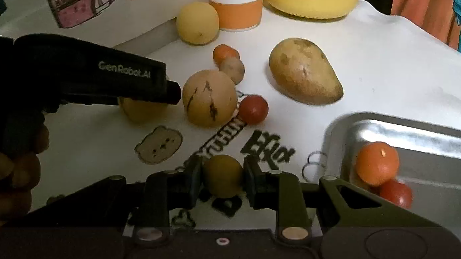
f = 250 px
From the camera's view, would pushing the tomato at (396, 194) on its left side make it slide toward the yellow ball-shaped fruit at (197, 23)? No.
A rangefinder aimed at the mango accidentally measured the tomato at (396, 194) instead. Is the resulting reading for the mango too high or too low? Too low.
Suppose the image is rotated 180 degrees. Which of the yellow ball-shaped fruit at (197, 23) or the mango would end up nearer the bottom edge? The yellow ball-shaped fruit.
For an observer way out past the tomato at (396, 194) and the mango, facing the camera, which would be the background object, the mango or the tomato at (396, 194)? The tomato.
In a mirrored copy of this image, which would be further right, the tomato at (396, 194) or the yellow ball-shaped fruit at (197, 23)? The yellow ball-shaped fruit.
After a left-right flip of the image, is the small yellow fruit at (223, 175) to the right or left of the mango? Right.
